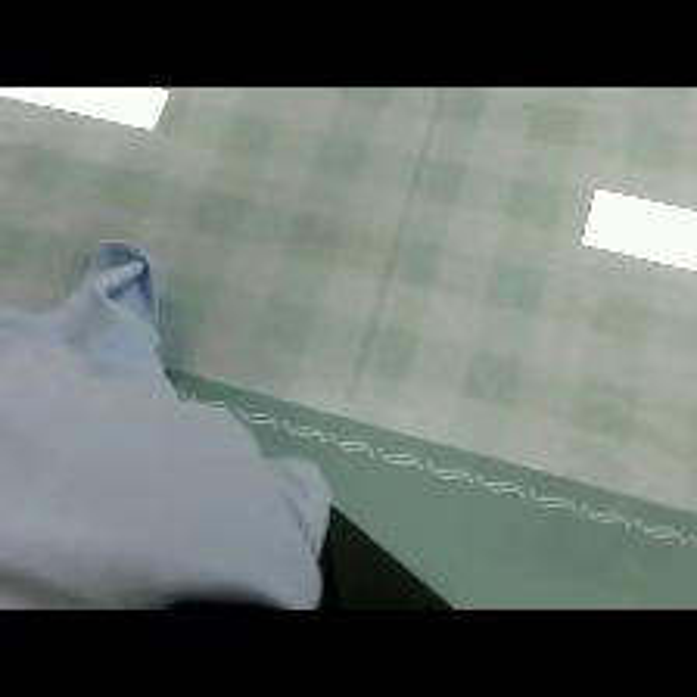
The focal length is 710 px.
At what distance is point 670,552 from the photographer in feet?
1.47

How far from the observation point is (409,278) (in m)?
0.53

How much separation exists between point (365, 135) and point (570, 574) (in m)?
0.37

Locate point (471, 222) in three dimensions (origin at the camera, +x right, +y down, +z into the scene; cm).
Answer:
(12.9, -12.6, 54.4)

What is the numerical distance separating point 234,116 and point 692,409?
0.41 metres

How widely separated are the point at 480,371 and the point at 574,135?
0.730 feet

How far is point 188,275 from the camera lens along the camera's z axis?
54.5 centimetres

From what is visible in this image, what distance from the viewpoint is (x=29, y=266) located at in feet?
1.83

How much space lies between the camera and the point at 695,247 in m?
0.53

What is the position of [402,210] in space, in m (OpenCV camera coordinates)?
(0.078, -0.137, 0.552)

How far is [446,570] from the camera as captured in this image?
1.490ft

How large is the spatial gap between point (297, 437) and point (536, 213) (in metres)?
0.25

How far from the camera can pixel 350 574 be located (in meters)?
0.15

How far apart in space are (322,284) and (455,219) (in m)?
0.12

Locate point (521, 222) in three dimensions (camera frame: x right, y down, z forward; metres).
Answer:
(0.166, -0.125, 0.541)

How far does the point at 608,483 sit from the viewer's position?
466mm

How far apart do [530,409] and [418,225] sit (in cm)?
16.4

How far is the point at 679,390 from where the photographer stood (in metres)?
0.48
